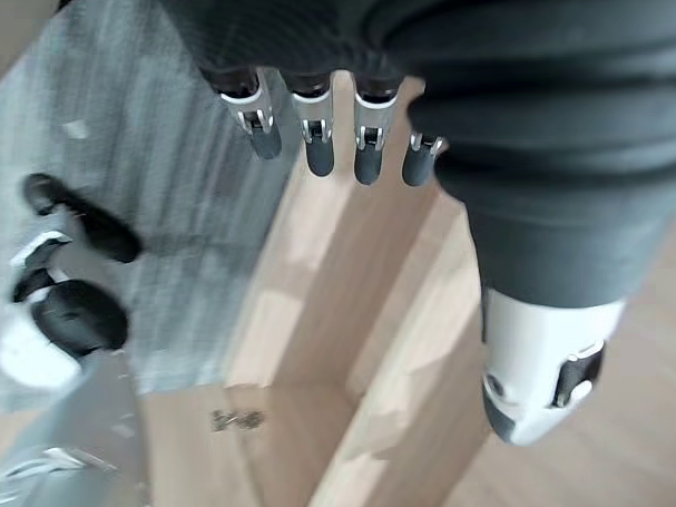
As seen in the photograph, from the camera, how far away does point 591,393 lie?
54.9 centimetres

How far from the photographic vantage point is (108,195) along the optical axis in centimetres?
60.3

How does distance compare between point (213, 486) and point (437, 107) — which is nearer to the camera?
point (437, 107)

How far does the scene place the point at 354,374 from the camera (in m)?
0.951

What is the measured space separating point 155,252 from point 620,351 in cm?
81.5

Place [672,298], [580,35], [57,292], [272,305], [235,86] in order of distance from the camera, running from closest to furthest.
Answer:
[580,35], [235,86], [57,292], [672,298], [272,305]

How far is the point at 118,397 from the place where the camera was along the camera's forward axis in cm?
29.9

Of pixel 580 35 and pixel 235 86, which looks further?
pixel 235 86

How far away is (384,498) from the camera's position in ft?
1.876

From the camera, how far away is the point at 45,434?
0.239 metres

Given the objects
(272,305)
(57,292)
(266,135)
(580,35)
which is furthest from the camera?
(272,305)

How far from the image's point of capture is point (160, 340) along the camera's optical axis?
746 millimetres

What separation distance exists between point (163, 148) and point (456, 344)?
1.874ft

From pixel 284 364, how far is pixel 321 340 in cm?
10.7

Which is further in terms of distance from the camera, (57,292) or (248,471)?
(248,471)

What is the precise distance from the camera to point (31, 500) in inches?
7.82

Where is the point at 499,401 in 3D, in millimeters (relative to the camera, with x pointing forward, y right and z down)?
(90, 42, 39)

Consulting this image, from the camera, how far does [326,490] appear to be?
49.1 centimetres

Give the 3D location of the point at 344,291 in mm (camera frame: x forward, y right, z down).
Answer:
(847, 16, 93)

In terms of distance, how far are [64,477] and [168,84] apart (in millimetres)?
562

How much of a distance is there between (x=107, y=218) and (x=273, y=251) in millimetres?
290

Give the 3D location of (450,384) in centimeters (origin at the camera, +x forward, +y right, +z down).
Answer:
(51.9, 17.1, 20.0)

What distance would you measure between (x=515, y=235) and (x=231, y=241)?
0.722m
